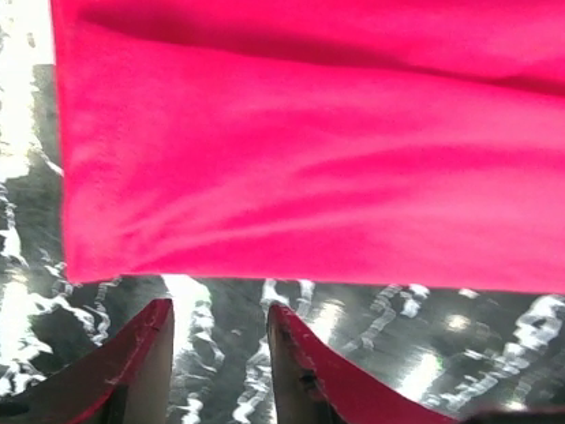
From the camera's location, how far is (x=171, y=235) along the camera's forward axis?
0.761ft

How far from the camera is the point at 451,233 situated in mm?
271

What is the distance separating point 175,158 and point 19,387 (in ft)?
0.59

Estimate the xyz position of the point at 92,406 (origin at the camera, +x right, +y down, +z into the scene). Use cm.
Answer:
(-2.6, 2.7, 7.0)

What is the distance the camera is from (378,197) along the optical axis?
24.5 centimetres

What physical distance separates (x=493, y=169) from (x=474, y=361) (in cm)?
15.6

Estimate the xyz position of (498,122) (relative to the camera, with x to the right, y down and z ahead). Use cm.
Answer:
(8.7, -3.6, 22.9)

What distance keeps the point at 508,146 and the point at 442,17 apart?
6.8cm

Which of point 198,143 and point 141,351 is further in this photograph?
point 198,143

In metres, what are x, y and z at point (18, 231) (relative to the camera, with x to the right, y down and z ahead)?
(-0.120, 0.008, 0.230)

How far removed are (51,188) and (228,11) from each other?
4.16 inches

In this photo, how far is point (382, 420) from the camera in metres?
0.07

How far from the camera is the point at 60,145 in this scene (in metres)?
0.21

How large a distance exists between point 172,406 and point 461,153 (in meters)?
0.22

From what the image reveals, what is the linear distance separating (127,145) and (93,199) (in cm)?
2.8

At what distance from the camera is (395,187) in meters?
0.24

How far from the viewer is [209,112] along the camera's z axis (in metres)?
0.20

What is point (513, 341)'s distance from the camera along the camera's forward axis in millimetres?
343

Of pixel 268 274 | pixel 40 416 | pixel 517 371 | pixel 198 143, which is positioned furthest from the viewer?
pixel 517 371

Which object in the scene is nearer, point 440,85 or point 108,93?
point 108,93

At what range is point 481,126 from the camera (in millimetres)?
229

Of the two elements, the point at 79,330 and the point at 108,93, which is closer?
the point at 108,93

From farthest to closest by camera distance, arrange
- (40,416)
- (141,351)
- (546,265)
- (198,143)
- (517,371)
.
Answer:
(517,371), (546,265), (198,143), (141,351), (40,416)
